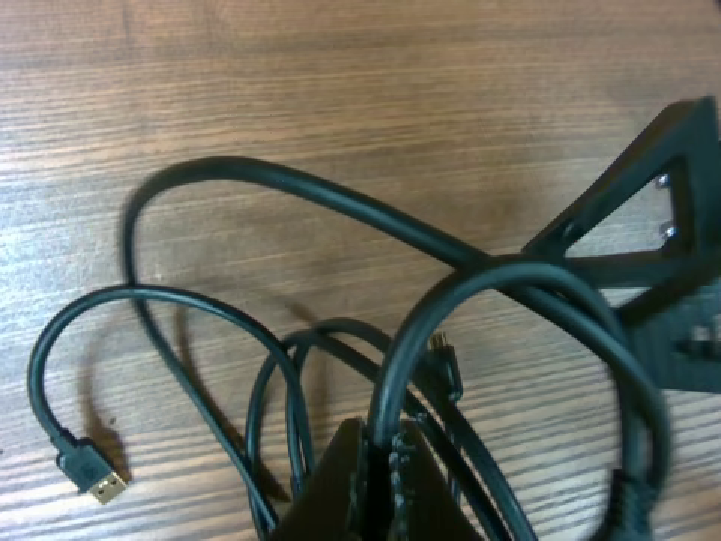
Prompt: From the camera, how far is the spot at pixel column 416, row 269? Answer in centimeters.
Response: Approx. 24.9 centimeters.

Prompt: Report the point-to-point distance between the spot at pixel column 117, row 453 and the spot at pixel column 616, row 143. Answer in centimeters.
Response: Approx. 30.3 centimeters.

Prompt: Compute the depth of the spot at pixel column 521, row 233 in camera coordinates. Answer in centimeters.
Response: Approx. 26.0 centimeters.

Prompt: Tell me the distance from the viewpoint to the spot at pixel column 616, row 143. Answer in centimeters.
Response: Approx. 27.0 centimeters.

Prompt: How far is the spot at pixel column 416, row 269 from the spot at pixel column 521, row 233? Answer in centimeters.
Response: Approx. 6.2 centimeters.

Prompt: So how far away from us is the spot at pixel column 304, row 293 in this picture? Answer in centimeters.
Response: Approx. 23.9 centimeters.

